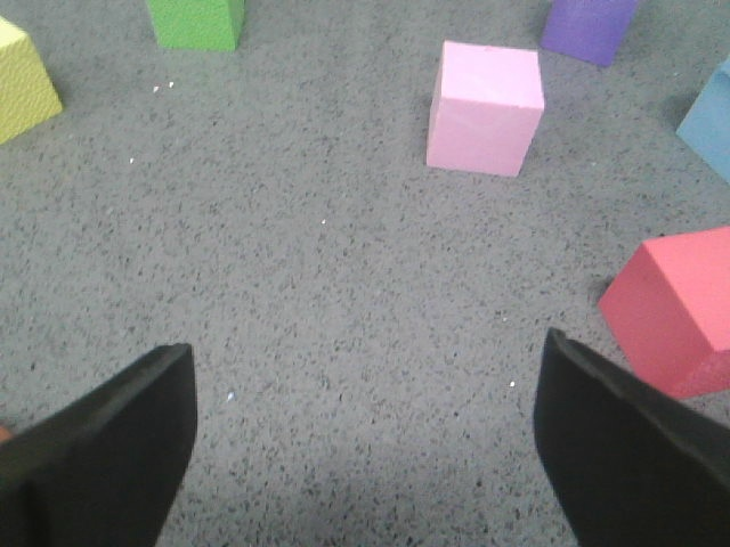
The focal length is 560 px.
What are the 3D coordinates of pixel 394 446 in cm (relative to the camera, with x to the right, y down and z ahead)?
(1.3, 9.4, 26.5)

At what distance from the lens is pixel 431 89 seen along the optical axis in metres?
0.434

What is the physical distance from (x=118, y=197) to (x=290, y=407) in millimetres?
176

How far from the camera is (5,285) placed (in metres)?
0.305

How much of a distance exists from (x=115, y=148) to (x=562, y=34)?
0.356m

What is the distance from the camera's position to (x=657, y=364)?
0.276 m

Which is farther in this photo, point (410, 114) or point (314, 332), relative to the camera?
point (410, 114)

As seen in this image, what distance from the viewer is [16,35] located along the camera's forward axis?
1.128 ft

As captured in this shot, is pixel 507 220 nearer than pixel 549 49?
Yes

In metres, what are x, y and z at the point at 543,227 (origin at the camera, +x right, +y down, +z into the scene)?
(0.112, -0.013, 0.353)

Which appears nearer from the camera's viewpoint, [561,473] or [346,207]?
[561,473]

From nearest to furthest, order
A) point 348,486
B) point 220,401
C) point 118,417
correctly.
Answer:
point 118,417, point 348,486, point 220,401

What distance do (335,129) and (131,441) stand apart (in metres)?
0.335

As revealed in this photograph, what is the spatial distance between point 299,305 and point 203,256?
0.065 metres

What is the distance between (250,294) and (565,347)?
0.231 m

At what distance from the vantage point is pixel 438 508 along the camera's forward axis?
0.249 m

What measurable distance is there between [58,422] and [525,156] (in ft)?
1.191

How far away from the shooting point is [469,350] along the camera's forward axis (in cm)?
29.8

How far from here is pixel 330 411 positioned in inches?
10.74

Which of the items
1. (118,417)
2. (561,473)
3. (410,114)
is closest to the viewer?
(118,417)

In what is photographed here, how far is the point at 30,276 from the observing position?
310mm

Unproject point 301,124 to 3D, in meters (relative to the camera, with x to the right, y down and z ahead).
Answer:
(-0.046, -0.088, 0.400)

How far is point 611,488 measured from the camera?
0.085m
